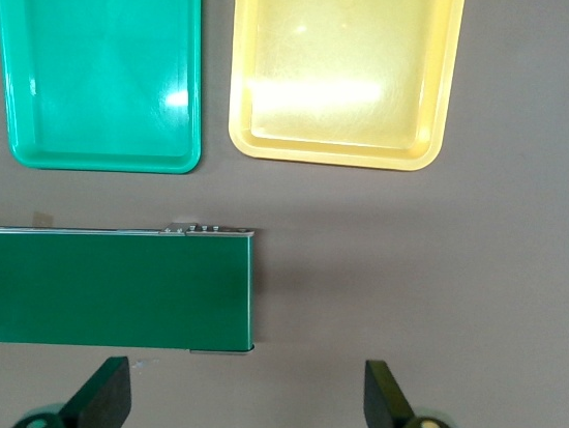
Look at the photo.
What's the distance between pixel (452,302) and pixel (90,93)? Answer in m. 0.568 m
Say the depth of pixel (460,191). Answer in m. 0.533 m
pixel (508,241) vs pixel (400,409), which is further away pixel (508,241)
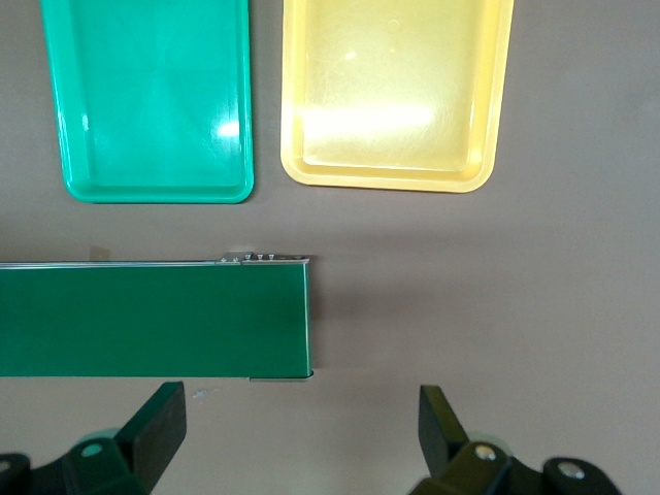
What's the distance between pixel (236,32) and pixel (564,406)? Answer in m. 0.687 m
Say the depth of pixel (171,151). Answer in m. 0.531 m
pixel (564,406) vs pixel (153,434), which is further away pixel (564,406)
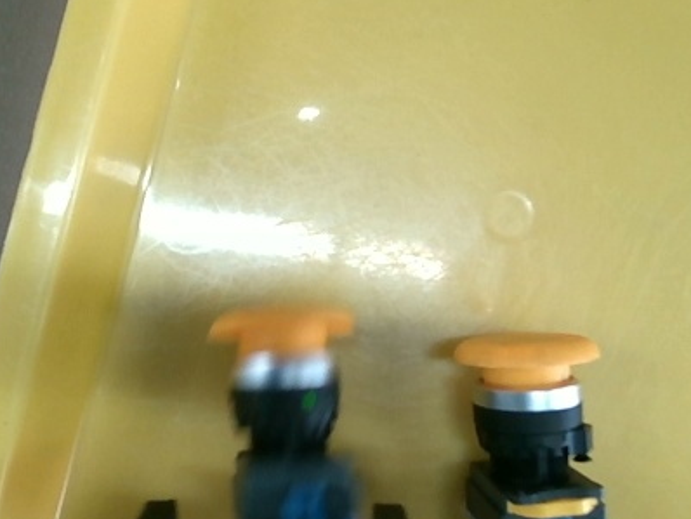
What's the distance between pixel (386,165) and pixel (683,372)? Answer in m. 0.115 m
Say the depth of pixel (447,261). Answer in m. 0.207 m
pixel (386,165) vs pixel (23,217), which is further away pixel (386,165)
